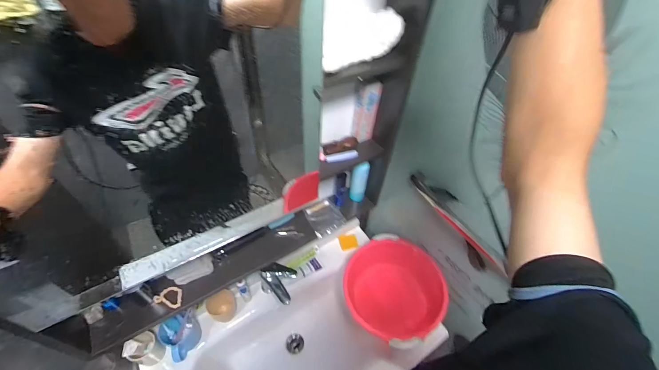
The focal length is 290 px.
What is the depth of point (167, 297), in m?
0.653
